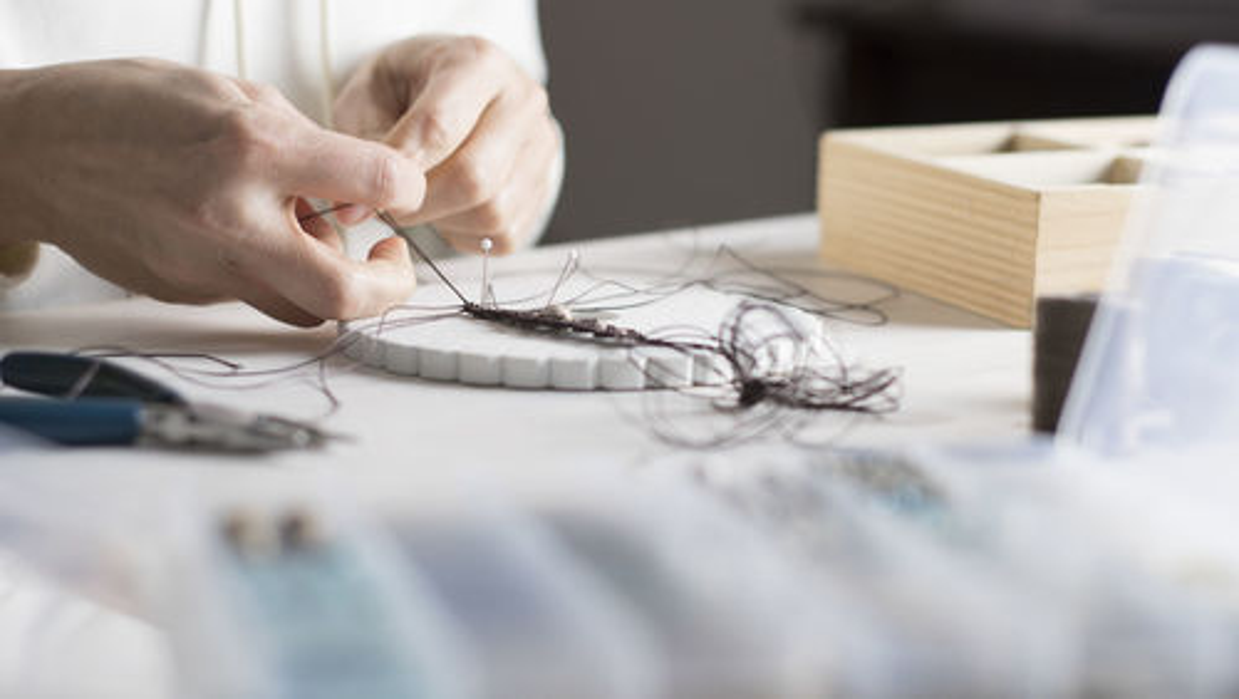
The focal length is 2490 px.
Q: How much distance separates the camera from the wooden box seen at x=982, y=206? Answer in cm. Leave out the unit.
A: 142
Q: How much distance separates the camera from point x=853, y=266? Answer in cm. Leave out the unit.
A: 153
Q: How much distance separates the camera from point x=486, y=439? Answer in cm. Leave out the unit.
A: 114
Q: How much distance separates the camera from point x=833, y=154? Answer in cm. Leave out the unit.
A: 156
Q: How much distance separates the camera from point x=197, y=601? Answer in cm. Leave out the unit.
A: 91
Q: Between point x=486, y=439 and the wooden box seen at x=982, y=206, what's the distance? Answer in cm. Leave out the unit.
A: 40
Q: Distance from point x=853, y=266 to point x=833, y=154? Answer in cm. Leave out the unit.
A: 8
